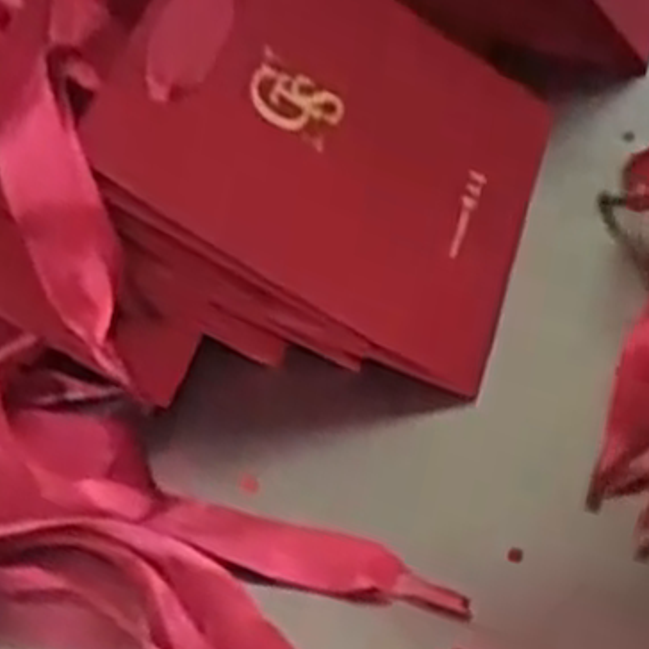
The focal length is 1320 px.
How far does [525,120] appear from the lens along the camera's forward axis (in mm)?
473

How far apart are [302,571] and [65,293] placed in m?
0.108

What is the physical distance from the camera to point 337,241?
1.362ft

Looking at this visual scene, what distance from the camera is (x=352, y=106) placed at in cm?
44.8

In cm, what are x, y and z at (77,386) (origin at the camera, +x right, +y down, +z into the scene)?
(-7.7, 2.0, 42.4)

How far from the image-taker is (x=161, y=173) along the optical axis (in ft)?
1.299

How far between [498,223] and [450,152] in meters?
0.029

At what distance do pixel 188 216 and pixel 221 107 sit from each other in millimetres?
48

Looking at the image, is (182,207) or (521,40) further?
(521,40)

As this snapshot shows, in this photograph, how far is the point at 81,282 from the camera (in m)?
0.397

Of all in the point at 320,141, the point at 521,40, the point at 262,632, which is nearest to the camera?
the point at 262,632

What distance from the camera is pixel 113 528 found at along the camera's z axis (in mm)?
374

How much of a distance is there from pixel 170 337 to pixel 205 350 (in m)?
0.012

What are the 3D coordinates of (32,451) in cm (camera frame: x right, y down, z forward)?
(-8.7, 3.8, 40.1)

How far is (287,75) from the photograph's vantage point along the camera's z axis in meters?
0.441

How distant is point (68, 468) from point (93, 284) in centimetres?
5.5

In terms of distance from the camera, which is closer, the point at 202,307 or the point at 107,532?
the point at 107,532

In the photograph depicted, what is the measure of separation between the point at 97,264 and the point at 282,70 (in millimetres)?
94

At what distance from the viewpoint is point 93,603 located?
38.2 centimetres

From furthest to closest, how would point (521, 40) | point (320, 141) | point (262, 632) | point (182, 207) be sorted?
point (521, 40) > point (320, 141) > point (182, 207) > point (262, 632)

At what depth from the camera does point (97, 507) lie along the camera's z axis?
1.230 ft

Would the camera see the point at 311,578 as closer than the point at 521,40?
Yes

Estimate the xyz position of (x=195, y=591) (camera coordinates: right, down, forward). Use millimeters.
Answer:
(-36, 75, 368)
